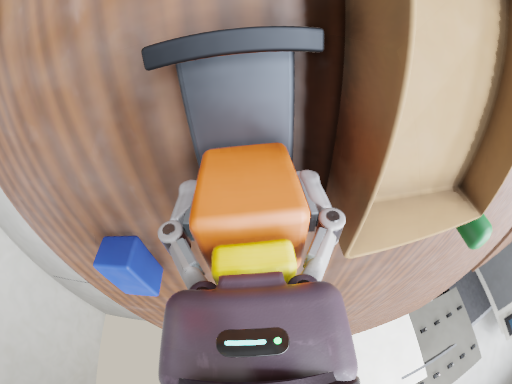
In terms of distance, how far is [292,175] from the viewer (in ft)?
0.298

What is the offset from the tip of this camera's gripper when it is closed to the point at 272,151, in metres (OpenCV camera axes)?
(0.012, -0.020, -0.014)

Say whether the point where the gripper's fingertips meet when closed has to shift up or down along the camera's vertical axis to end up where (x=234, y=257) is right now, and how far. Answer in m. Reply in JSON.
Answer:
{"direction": "down", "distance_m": 0.024}

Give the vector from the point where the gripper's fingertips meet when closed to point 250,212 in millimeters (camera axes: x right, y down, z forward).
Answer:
(2, 8, -44)

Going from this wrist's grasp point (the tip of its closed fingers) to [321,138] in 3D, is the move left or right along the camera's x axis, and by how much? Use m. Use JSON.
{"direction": "right", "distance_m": 0.047}

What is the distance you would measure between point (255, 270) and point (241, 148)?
6.6 centimetres

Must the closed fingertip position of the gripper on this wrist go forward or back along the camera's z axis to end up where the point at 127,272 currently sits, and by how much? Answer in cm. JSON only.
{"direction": "forward", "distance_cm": 3.7}

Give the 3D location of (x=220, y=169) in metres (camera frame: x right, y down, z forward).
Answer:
(-0.017, -0.011, 0.097)

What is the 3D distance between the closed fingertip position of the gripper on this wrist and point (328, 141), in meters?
0.064

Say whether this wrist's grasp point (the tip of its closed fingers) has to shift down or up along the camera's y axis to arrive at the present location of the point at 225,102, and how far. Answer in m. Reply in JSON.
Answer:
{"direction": "up", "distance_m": 0.045}

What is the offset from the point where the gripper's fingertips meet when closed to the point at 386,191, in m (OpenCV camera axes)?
(0.123, 0.000, 0.044)

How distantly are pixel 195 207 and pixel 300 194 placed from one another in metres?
0.042

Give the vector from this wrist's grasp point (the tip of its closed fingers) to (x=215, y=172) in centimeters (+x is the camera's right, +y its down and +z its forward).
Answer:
(-1.5, -0.9, -2.5)

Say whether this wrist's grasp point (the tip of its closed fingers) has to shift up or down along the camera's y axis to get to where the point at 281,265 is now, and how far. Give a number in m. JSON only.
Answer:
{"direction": "down", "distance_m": 0.026}

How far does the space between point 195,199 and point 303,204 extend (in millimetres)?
43

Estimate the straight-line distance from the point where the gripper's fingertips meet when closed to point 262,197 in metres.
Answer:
0.040

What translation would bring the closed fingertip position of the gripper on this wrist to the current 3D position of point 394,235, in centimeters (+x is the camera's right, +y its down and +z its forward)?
(11.5, 3.5, 1.9)

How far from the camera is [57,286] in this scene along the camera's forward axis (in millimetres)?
2387

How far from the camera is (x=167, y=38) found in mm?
81

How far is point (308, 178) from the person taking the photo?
111mm
